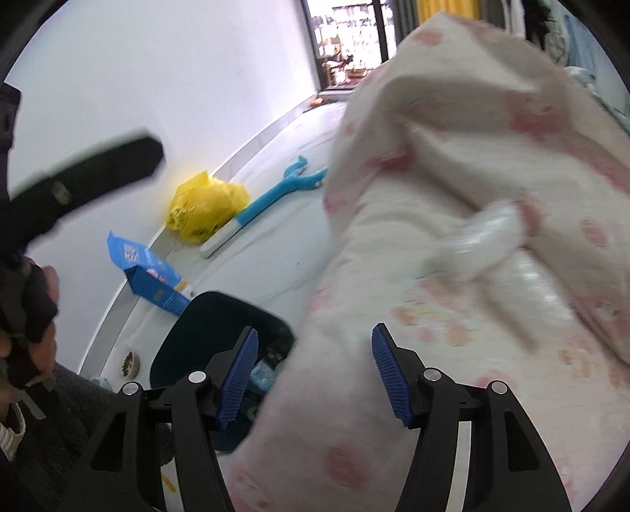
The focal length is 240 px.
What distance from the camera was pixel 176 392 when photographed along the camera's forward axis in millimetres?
62

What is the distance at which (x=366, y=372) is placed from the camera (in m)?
0.121

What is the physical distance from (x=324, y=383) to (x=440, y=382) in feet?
0.240

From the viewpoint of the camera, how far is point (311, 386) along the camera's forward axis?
4.98 inches

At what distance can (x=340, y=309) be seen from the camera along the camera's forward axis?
15.7 centimetres

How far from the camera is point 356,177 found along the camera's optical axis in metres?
0.269

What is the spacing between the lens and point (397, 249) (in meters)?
0.169

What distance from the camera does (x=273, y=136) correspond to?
1408mm

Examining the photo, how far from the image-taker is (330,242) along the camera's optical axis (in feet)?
2.558

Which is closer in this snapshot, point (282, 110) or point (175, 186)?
point (175, 186)

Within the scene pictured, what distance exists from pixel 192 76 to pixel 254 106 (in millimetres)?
497

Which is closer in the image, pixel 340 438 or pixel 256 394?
pixel 340 438

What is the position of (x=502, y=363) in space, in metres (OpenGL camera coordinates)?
(0.110, -0.057, -0.101)

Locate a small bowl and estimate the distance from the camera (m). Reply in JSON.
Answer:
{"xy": [130, 362], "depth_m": 0.627}

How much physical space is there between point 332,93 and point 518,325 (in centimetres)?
222.3

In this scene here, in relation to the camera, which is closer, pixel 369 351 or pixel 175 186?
pixel 369 351

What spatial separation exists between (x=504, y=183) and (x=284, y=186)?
2.996 feet

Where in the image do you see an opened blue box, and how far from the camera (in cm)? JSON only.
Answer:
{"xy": [154, 276], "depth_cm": 54.4}

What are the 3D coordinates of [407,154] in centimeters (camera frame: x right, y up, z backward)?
(9.9, 11.8, -22.4)
